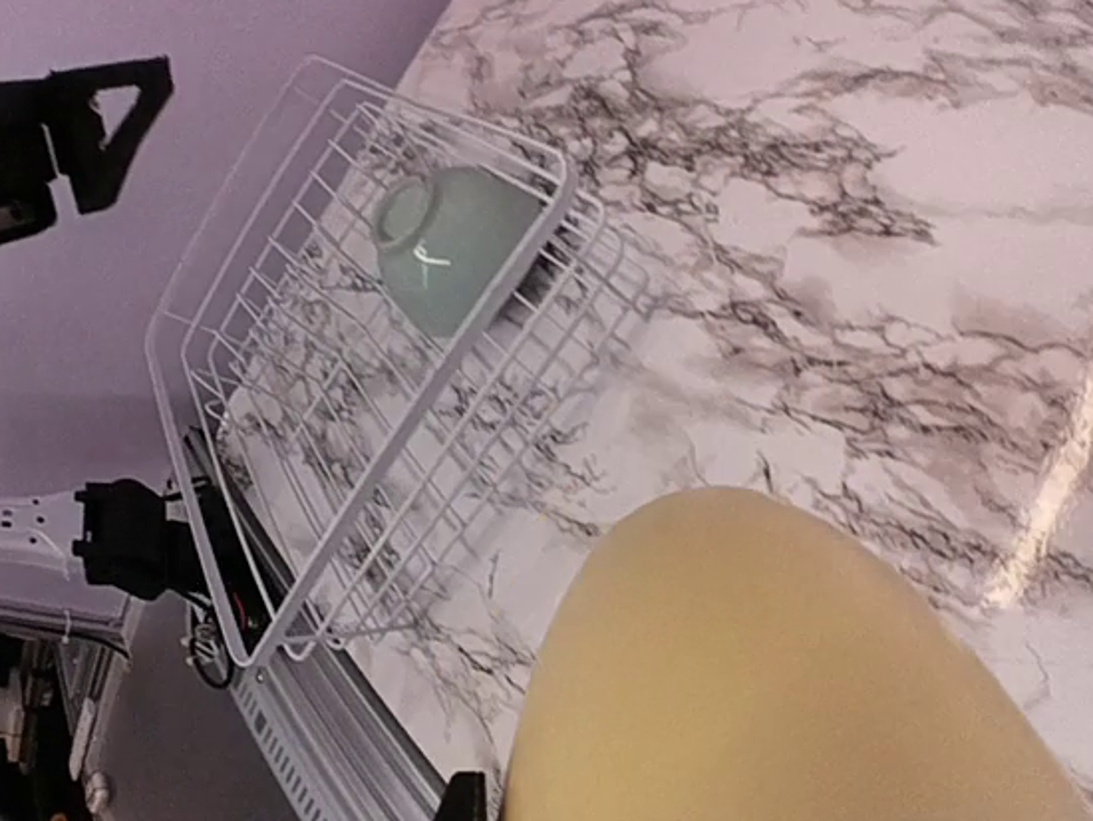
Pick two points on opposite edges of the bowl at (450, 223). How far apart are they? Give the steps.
Real size ≈ 10.0 cm
Opposite edges: (394, 301), (486, 169)
Apparent size = √((486 − 394)² + (301 − 169)²) = 161 px
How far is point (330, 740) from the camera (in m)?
0.451
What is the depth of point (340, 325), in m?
0.569
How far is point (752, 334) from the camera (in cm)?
31.7
